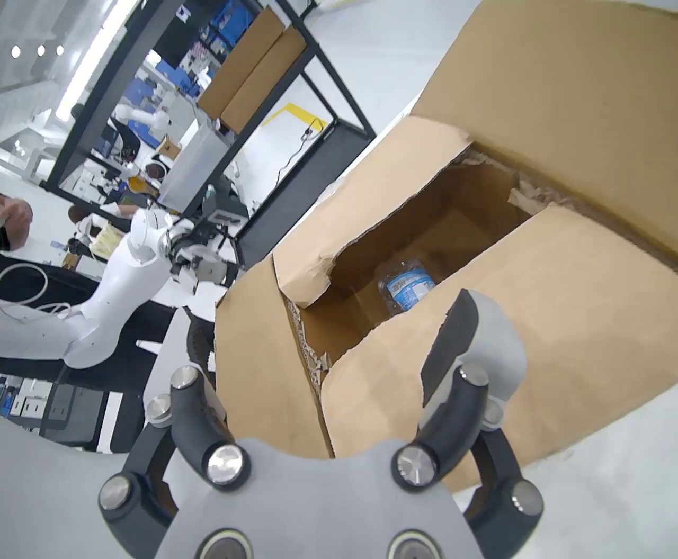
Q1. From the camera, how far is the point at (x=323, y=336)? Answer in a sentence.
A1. The point at (x=323, y=336) is at a depth of 11.6 in.

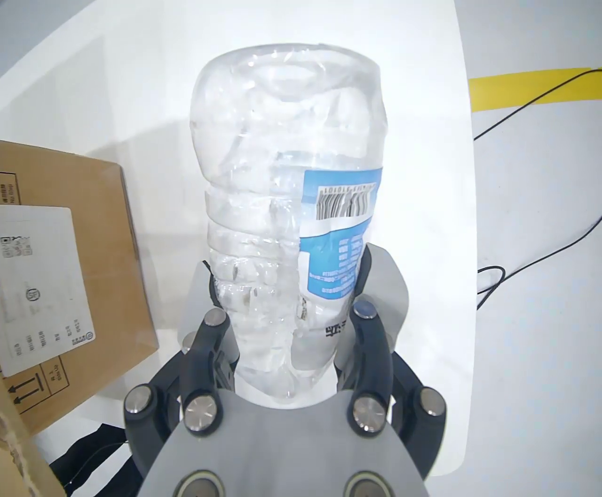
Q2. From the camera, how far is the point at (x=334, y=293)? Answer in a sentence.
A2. The point at (x=334, y=293) is at a depth of 3.5 in.

